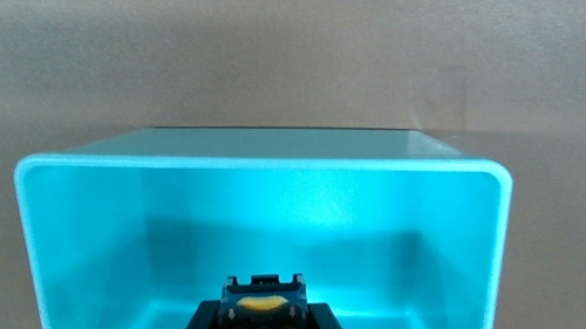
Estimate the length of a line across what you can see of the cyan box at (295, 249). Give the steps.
Physical span ≈ 14.5 cm
Edge pixels: (30, 255), (502, 245)
Span in the image = √((502 - 30)² + (255 - 245)²) = 472 px
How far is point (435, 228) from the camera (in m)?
0.196
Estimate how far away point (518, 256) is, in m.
0.215
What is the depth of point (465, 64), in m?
0.192
